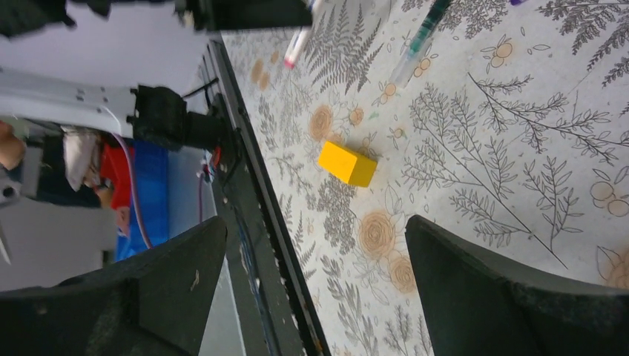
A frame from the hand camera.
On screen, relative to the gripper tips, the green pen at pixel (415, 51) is higher.
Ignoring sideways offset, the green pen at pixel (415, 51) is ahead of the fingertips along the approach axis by 16.4 centimetres.
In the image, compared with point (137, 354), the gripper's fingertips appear higher.
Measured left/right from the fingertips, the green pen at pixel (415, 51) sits 8.0 centimetres to the right.
